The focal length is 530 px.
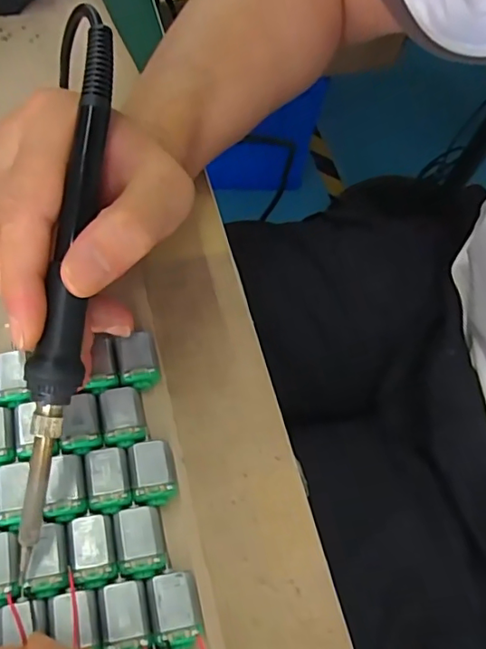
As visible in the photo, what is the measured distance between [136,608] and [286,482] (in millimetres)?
85

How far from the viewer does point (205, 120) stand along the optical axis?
0.280 meters

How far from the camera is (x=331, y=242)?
1.404 ft

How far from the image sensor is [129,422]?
0.775 feet

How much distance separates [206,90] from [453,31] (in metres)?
0.139

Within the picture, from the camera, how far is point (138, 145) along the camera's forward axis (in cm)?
21.4

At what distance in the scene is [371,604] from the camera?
1.125 ft

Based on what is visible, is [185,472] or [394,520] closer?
[185,472]

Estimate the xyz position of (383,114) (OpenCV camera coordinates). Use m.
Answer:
(0.323, -0.507, 1.356)

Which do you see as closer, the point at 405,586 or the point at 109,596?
the point at 109,596

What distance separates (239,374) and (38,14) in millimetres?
312

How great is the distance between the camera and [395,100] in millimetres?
1334

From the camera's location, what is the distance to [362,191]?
4.242 ft

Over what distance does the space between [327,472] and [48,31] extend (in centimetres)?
37.4

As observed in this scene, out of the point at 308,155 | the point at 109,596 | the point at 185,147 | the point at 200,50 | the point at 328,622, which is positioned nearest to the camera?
the point at 109,596

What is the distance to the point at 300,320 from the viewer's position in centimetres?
40.5

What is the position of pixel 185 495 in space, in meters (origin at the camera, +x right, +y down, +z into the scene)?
(-0.028, 0.077, 0.236)

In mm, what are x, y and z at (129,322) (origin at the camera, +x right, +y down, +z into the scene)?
(-52, -1, 233)

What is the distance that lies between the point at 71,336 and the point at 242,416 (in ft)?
0.334

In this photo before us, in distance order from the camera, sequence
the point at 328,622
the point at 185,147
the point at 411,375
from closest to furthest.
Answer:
the point at 328,622 < the point at 185,147 < the point at 411,375

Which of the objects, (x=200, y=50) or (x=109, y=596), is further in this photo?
(x=200, y=50)

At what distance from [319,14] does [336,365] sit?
23.1 centimetres

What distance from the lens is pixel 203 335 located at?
0.277m
